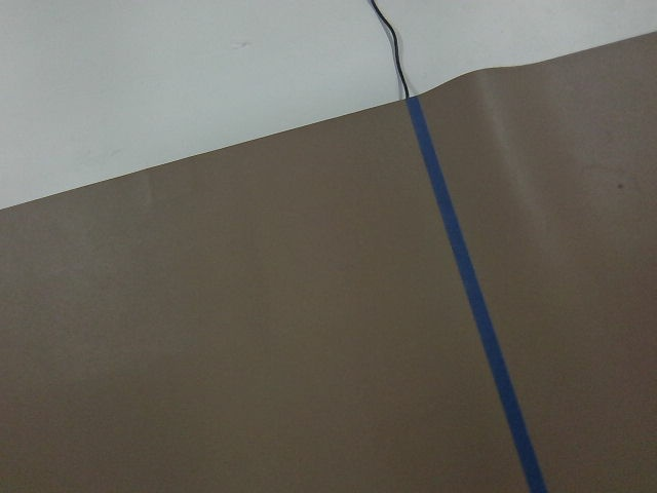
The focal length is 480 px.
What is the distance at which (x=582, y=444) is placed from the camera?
11.09 inches

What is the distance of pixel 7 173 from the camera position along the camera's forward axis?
0.55 metres

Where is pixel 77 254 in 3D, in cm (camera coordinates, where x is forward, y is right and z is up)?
(38.9, -20.5, -0.4)

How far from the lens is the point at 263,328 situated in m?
0.34

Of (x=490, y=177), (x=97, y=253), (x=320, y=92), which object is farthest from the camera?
(x=320, y=92)

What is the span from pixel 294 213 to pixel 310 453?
0.549ft

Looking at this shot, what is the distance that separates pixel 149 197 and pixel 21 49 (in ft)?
1.28

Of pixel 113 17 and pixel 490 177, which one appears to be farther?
pixel 113 17

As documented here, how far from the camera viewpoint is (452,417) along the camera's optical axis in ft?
0.99

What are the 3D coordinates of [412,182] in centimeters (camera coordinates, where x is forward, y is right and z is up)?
(34.0, 5.9, 4.8)

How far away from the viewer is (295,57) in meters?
0.51

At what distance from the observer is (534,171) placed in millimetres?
322

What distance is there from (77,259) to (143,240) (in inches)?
2.36

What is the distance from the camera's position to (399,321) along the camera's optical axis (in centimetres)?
32.1

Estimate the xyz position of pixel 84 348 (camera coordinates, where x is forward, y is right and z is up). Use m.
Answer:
(0.370, -0.190, -0.077)

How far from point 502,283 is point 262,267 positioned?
167 millimetres

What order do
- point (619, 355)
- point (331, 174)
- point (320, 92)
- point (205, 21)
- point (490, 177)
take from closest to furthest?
point (619, 355), point (490, 177), point (331, 174), point (320, 92), point (205, 21)

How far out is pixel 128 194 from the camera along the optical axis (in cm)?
39.1

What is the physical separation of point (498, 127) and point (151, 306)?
28.7 centimetres

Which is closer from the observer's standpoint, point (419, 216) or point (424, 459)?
point (424, 459)

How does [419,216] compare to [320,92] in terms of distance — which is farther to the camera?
[320,92]

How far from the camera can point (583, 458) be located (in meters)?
0.28

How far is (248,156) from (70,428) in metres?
0.25
